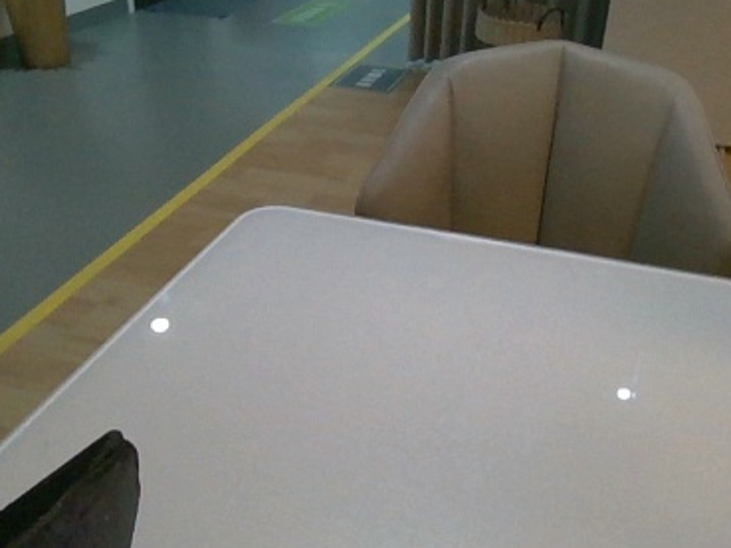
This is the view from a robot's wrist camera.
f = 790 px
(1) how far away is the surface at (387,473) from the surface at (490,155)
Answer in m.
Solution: 0.468
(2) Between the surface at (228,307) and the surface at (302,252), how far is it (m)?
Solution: 0.131
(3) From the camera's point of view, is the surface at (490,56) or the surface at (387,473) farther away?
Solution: surface at (490,56)
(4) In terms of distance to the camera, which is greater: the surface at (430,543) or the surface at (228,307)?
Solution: surface at (228,307)
